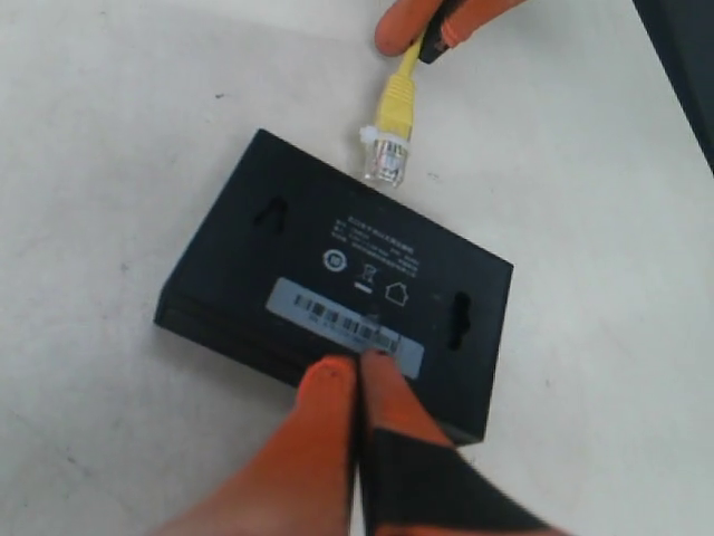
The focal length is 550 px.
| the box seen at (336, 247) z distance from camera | 0.133m. |
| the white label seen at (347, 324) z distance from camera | 0.125m. |
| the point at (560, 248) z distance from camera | 0.198m. |
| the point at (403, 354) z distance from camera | 0.128m. |
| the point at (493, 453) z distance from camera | 0.153m. |
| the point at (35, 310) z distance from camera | 0.125m. |
